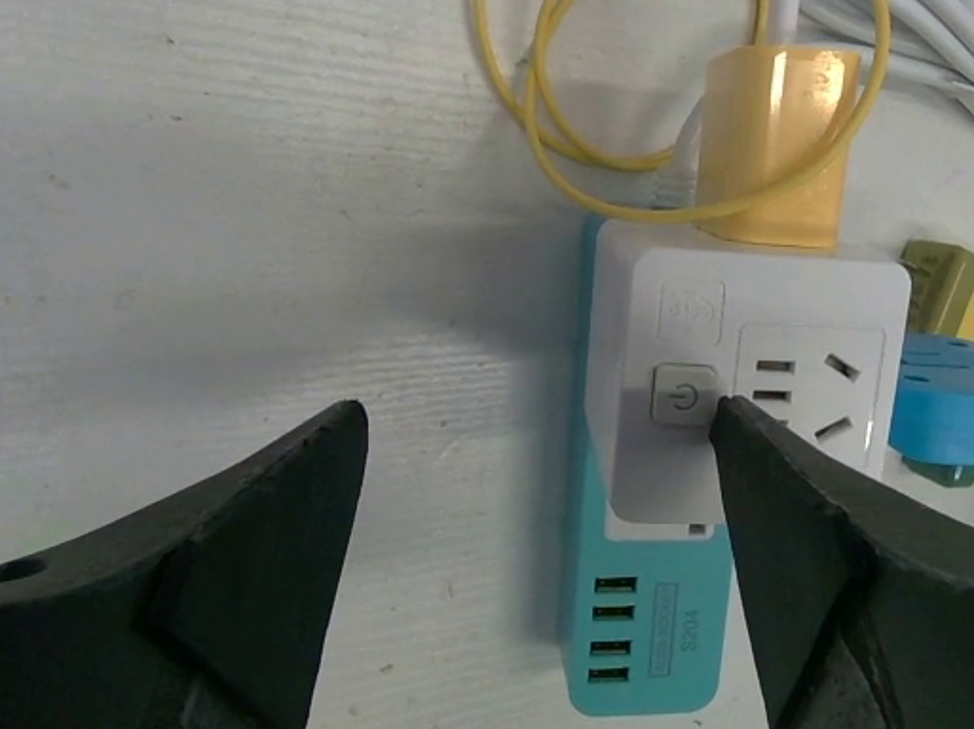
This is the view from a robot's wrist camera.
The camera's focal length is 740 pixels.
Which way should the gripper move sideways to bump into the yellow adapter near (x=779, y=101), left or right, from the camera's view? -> right
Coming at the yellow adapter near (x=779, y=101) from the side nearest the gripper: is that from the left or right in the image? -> left
